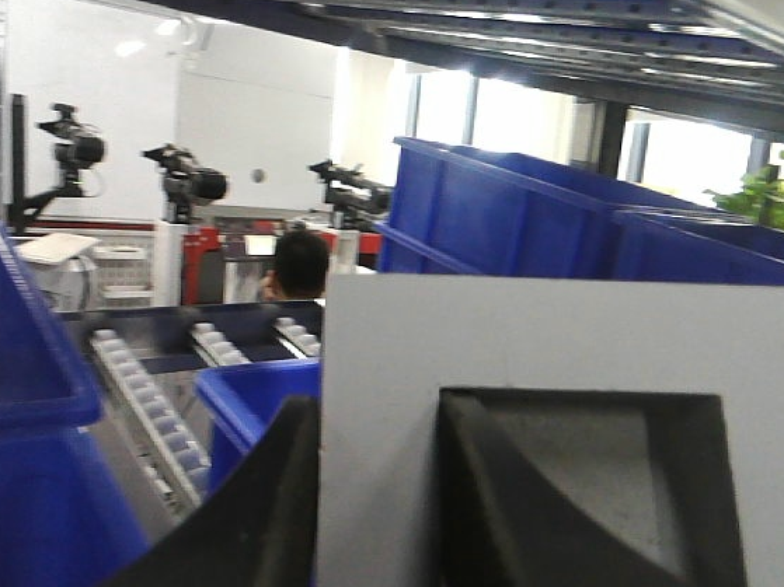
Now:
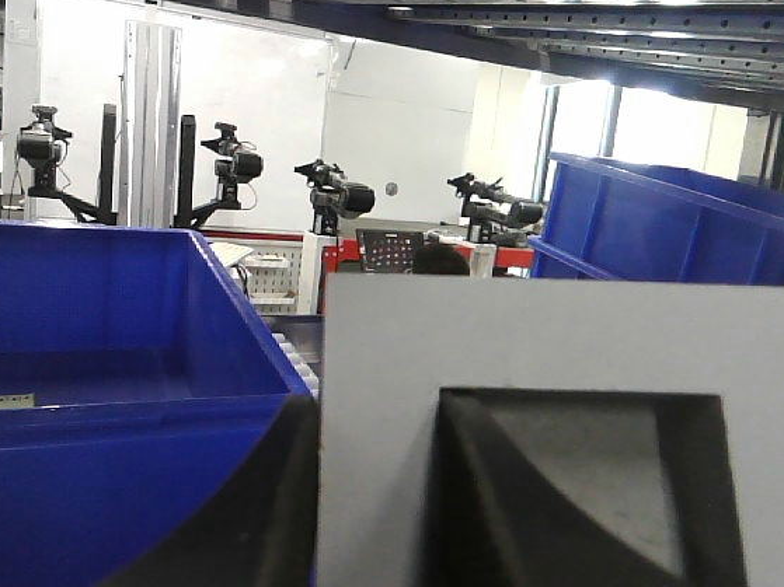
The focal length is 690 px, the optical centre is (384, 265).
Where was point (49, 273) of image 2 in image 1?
out of view
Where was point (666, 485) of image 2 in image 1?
moved
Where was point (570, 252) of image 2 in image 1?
[414, 237]
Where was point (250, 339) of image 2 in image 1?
[39, 339]
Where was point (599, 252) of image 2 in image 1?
[441, 237]
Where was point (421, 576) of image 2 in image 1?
moved
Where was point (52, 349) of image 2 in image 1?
out of view
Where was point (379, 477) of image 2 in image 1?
moved
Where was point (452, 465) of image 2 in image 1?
on the gripper
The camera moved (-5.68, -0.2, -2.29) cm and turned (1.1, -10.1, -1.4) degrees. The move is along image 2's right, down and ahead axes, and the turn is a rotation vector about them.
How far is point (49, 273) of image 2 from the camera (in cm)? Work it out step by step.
In image 1: out of view, so can't triangulate
Depth ≈ 85.4 cm
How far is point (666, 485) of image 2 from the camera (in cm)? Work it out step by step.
In image 1: it moved, so can't triangulate
Depth ≈ 12.6 cm
